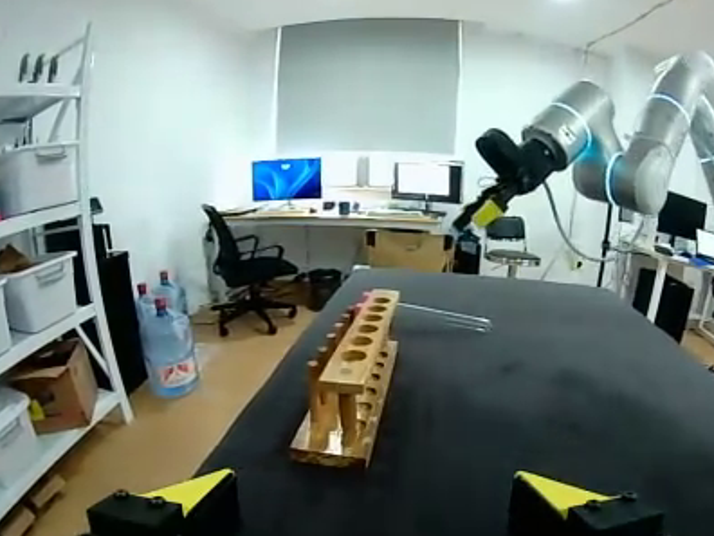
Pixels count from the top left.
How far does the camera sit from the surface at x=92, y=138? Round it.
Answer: around 1.7 m
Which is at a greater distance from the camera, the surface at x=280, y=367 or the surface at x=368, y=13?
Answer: the surface at x=368, y=13
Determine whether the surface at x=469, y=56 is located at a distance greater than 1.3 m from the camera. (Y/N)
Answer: Y
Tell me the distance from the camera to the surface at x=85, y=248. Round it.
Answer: around 1.2 m
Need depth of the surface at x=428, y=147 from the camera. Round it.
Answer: around 2.8 m
